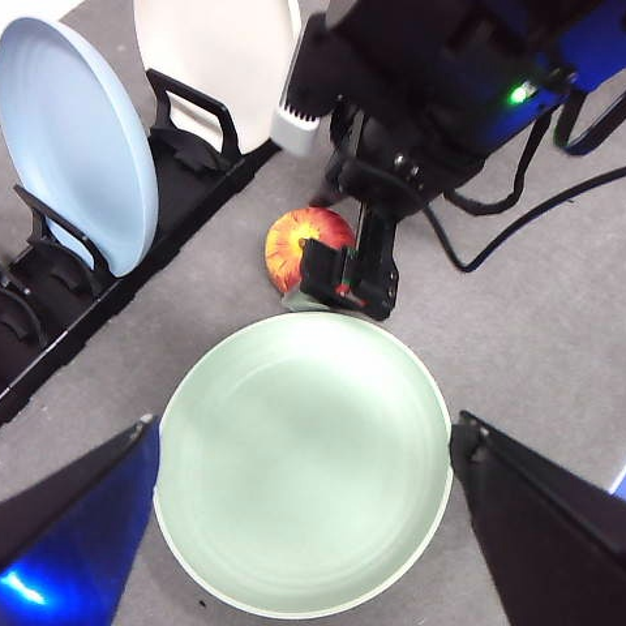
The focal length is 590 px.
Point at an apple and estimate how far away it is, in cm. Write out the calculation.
Pixel: (312, 222)
Edges: (266, 266), (340, 215)
Apparent size = √((340 - 266)² + (266 - 215)²) = 90 px
Physical size ≈ 6.7 cm
Depth = focal length × physical size / apparent size = 590 × 6.7 / 90 = 43.9 cm
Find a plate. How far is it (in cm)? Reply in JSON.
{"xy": [303, 492], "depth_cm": 39.9}
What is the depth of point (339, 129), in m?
0.350
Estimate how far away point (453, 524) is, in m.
0.374
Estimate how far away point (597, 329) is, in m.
0.417
